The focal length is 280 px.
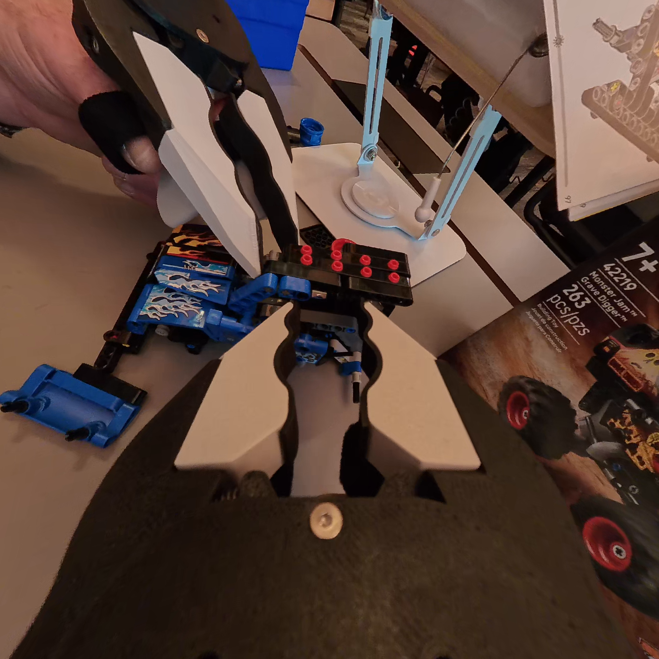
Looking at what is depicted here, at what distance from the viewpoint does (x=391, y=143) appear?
43.5 cm

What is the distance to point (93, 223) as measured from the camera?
21.3cm

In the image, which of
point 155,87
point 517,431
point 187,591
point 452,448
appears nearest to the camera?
point 187,591

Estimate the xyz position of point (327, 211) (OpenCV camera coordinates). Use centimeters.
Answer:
(-0.2, -12.9, 30.2)

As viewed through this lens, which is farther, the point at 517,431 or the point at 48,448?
the point at 517,431

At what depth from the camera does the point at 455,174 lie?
23.3 cm

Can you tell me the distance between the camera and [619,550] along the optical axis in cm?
16.6

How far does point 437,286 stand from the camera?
0.990ft

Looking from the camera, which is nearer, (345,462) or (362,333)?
(362,333)

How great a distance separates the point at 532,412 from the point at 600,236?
3.983 feet

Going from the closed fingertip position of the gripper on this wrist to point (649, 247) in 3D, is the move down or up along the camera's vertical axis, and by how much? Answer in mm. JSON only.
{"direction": "up", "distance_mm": 22}

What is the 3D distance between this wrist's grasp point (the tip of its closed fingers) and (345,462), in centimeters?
10.8

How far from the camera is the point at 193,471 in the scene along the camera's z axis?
0.200ft

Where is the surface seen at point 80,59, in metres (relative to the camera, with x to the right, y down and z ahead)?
(-0.109, -0.118, 0.121)

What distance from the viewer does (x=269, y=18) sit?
377 millimetres

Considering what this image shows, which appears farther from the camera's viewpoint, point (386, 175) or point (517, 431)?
point (386, 175)

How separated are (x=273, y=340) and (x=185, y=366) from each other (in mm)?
113

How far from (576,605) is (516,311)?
0.170m

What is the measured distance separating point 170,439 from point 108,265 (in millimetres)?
196

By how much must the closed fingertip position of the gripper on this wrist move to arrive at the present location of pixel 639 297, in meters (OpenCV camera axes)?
(0.147, -0.001, -0.021)

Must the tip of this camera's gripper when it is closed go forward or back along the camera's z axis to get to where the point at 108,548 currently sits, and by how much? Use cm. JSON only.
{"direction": "back", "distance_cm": 10.4}

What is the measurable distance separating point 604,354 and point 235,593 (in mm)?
195

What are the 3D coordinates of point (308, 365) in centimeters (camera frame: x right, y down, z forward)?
(-1.6, 2.7, 21.1)

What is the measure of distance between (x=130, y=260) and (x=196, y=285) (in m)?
0.106

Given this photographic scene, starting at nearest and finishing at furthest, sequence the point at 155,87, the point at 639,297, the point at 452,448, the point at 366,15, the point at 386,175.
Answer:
the point at 452,448 → the point at 155,87 → the point at 639,297 → the point at 386,175 → the point at 366,15

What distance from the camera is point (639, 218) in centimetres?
89.5

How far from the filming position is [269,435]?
6.8cm
